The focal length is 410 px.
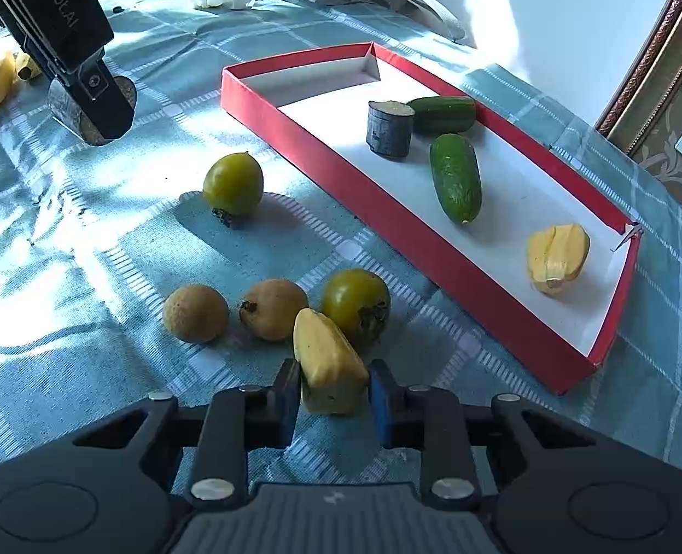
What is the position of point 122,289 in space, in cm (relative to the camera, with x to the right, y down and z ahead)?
(-10.9, 0.7, 18.5)

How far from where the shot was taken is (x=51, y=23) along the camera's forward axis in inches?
2.90

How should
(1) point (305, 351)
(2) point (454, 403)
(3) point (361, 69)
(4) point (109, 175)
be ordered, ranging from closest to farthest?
1. (2) point (454, 403)
2. (1) point (305, 351)
3. (4) point (109, 175)
4. (3) point (361, 69)

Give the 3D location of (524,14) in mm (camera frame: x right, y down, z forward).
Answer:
(338, -478, 582)

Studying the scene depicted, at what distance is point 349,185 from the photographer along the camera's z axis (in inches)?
9.41

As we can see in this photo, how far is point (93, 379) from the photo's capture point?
0.508 feet

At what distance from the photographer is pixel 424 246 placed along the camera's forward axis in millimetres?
224

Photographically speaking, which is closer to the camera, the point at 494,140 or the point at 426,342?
the point at 426,342

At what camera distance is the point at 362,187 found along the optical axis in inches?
9.15

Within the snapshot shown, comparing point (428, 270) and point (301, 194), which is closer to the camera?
point (428, 270)

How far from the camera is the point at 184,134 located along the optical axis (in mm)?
265

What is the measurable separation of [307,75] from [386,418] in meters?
0.325

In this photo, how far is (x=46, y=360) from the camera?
0.152m

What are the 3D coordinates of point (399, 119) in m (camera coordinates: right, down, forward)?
(0.042, -0.111, 0.272)

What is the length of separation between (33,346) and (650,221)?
57.1 cm

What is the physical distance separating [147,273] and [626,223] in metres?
0.366

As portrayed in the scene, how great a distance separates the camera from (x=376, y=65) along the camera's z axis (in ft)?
1.250

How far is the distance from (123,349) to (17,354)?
58mm

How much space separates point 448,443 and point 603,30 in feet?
2.459

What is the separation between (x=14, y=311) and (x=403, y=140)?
0.273 metres

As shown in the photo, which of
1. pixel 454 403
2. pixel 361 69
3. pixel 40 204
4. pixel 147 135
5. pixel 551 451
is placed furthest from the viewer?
pixel 361 69

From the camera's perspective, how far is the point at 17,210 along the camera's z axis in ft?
0.629

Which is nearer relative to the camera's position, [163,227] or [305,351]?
[305,351]
